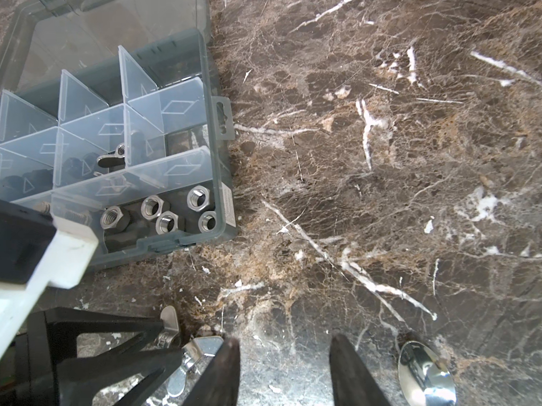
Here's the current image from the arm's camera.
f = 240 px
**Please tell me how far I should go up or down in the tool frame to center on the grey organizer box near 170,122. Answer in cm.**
Go 5.2 centimeters up.

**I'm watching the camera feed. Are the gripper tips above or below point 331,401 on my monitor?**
In the image, the gripper tips are above point 331,401.

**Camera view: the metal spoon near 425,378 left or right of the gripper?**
Hmm, right.

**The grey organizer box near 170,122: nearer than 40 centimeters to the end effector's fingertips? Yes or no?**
Yes.

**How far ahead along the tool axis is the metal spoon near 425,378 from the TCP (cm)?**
Estimated 3.7 centimeters.

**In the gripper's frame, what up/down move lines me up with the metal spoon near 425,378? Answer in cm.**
You'd move 8.4 centimeters down.

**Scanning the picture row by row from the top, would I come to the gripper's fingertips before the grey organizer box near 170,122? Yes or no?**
No.

